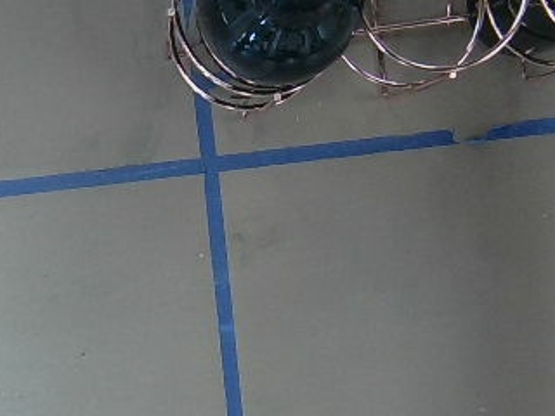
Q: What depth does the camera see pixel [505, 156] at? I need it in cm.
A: Approximately 53.1cm.
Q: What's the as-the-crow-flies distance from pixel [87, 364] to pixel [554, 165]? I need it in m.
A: It comes to 0.322m.
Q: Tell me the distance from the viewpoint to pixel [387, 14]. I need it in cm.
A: That's 51.8cm.
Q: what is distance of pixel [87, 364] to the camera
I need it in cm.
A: Roughly 49.4cm from the viewpoint.
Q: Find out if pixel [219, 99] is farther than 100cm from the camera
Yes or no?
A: no
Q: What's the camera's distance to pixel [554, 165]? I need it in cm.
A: Maybe 53.5cm.
